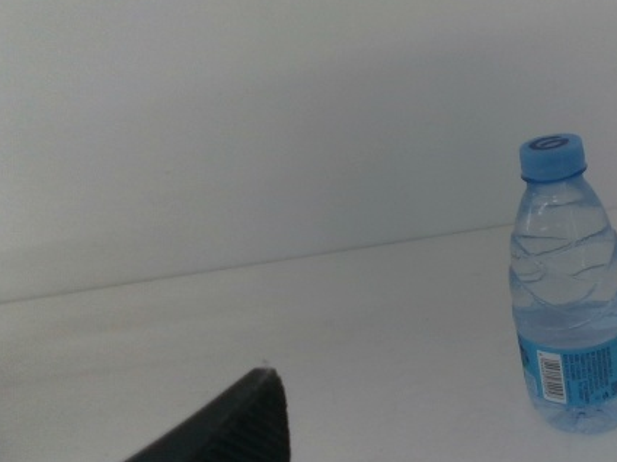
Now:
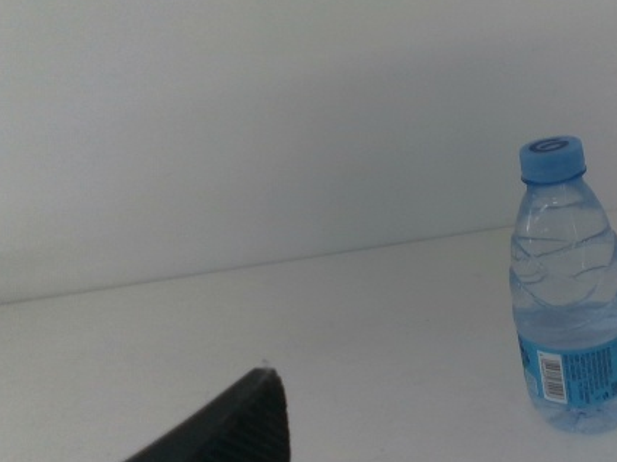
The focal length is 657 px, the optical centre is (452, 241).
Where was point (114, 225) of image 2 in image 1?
[112, 224]
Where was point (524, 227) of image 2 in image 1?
[524, 225]
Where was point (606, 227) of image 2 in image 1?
[606, 225]
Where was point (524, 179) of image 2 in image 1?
[524, 177]
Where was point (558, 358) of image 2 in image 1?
[557, 357]
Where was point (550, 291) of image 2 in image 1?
[550, 290]
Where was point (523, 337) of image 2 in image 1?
[522, 337]
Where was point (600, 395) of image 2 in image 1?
[600, 395]
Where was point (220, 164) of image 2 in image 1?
[218, 163]
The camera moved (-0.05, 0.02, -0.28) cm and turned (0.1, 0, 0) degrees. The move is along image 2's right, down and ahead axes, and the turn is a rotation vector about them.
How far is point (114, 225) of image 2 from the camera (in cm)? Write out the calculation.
Match in image 1: (112, 224)
Lens distortion: small
Without the rotation = (112, 224) rotated by (-0.1, 0, 0) degrees = (112, 225)
Parallax in x = 112 − 114 = -2 px, too small to triangulate
Depth by eye ≈ 68.3 cm
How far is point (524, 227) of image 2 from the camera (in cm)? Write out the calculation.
Match in image 1: (524, 225)
Lens distortion: small
Without the rotation = (524, 225) rotated by (-0.1, 0, 0) degrees = (524, 226)
Parallax in y = 226 − 227 = -1 px, too small to triangulate
Depth by eye ≈ 33.6 cm
